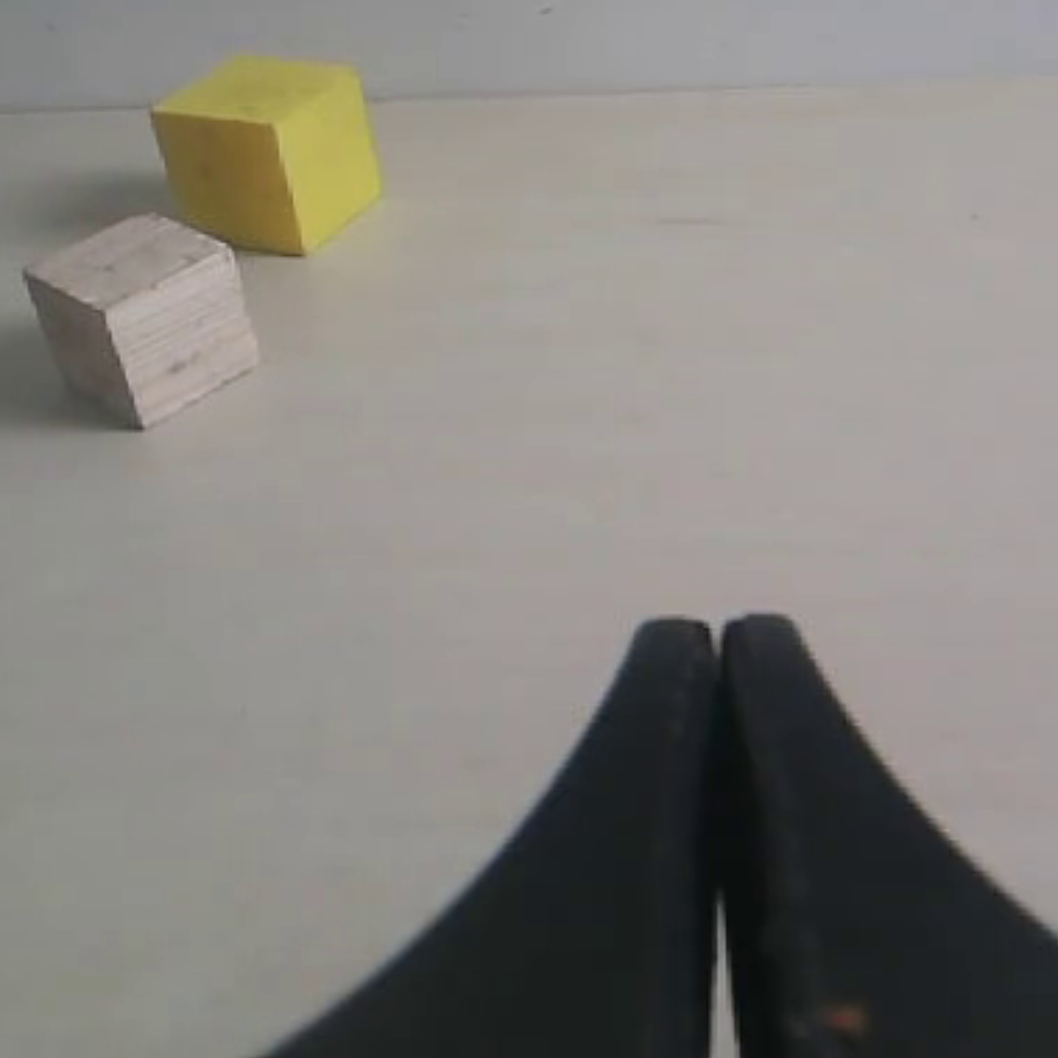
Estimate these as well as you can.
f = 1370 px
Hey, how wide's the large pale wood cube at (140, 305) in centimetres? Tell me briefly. About 6.8 cm.
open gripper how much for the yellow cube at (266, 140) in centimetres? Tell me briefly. I'd estimate 8.2 cm.
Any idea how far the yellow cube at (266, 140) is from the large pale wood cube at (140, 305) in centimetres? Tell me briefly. Best guess: 11.0 cm.
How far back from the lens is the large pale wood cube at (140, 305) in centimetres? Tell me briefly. Somewhere near 45.6 cm.
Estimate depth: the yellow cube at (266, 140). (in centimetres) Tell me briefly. It's about 54.3 cm away.
